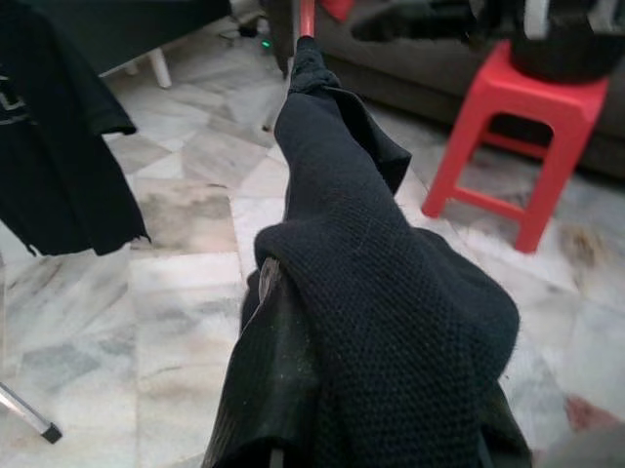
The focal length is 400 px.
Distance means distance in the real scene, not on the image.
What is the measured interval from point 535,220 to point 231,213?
0.861 m

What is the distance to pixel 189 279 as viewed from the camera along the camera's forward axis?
104.6cm

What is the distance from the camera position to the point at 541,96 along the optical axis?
2.949 feet

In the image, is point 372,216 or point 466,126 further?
point 466,126

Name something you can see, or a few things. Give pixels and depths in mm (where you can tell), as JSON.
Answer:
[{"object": "red hook", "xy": [308, 18]}, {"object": "shirt", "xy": [371, 293], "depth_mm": 59}]

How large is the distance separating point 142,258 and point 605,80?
1.271 metres

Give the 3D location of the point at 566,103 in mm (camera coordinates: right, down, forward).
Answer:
(560, -287, 886)

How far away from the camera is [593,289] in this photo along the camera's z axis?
105.2cm

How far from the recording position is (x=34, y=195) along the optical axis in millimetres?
769

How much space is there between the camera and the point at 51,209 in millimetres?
806

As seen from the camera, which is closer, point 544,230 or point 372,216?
point 372,216

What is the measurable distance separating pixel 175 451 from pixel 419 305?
35.18 inches

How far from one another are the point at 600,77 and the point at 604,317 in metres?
0.586

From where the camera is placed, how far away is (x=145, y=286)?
3.391 ft

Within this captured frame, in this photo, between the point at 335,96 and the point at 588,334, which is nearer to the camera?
the point at 335,96

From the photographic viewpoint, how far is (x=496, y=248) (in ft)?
3.747

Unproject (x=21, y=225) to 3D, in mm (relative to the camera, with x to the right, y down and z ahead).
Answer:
(-612, -12, 818)

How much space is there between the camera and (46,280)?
104.7 cm
